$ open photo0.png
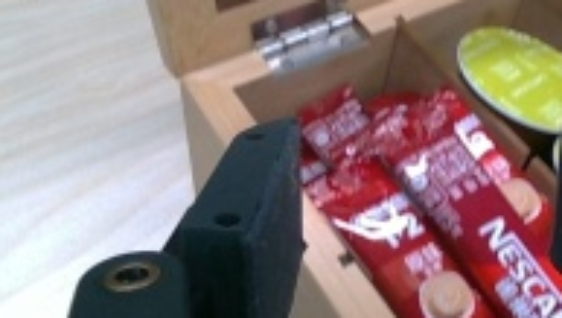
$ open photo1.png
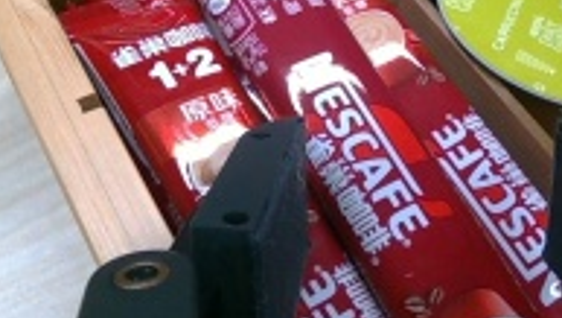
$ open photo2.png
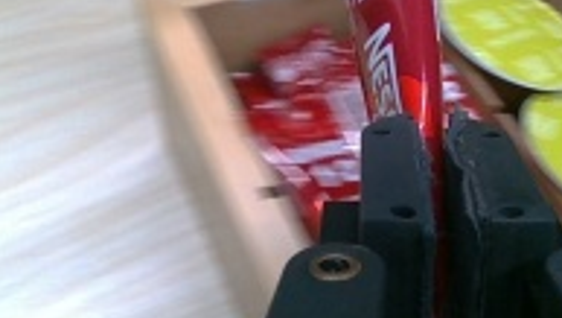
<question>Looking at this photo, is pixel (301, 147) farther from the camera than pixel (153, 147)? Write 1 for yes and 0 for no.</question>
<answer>0</answer>
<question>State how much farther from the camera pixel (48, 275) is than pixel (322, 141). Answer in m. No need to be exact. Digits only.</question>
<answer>0.06</answer>
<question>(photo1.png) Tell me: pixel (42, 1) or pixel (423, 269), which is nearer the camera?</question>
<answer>pixel (423, 269)</answer>
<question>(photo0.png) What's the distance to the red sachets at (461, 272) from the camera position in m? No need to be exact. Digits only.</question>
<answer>0.17</answer>
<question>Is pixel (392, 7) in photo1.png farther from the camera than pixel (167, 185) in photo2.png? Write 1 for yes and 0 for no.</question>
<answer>0</answer>
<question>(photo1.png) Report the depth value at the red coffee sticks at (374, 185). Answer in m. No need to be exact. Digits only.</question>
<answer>0.11</answer>
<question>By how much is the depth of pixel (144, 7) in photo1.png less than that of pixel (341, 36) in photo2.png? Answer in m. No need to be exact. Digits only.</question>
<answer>0.09</answer>
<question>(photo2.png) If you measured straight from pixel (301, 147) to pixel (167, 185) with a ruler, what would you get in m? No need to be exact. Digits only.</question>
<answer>0.09</answer>
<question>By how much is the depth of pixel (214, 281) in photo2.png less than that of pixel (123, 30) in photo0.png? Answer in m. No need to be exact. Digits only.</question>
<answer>0.10</answer>
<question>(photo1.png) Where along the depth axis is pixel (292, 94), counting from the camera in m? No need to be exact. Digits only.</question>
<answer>0.12</answer>
